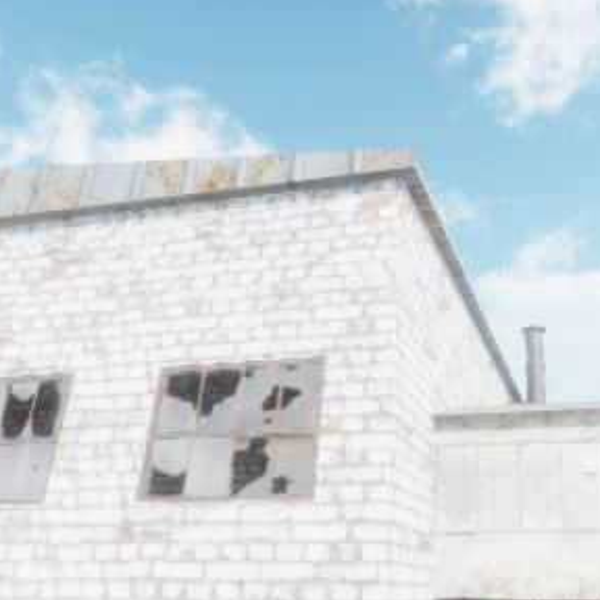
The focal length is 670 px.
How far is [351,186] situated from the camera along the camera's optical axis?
37.9 feet

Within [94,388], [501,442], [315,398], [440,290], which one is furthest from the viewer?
[315,398]

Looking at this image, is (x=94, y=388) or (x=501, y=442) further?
(x=94, y=388)

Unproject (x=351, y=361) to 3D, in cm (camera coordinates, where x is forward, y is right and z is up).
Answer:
(1025, 85, -95)

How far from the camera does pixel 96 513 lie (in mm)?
11041

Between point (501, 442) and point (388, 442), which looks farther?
point (501, 442)

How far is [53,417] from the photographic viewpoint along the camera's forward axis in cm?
2445

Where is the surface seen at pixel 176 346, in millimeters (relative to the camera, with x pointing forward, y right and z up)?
(11695, -1896, -780)

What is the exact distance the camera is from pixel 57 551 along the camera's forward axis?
436 inches

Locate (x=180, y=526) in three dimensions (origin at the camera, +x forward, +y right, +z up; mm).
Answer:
(10363, -1618, -3303)

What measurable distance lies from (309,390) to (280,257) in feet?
32.7

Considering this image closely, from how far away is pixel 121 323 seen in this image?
40.5 ft

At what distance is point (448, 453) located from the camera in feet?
42.0

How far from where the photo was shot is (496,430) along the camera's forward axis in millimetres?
11420

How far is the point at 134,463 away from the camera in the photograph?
11.1m

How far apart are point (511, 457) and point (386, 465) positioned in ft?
20.7

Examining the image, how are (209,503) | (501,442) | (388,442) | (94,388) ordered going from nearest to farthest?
(388,442) < (209,503) < (501,442) < (94,388)

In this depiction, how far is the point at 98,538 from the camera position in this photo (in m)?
10.8

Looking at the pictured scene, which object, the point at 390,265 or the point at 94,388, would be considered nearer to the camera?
the point at 390,265

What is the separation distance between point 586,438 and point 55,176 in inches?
436

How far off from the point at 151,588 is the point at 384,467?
3.73m

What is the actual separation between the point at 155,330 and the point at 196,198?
248 cm

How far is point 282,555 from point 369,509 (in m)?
1.37
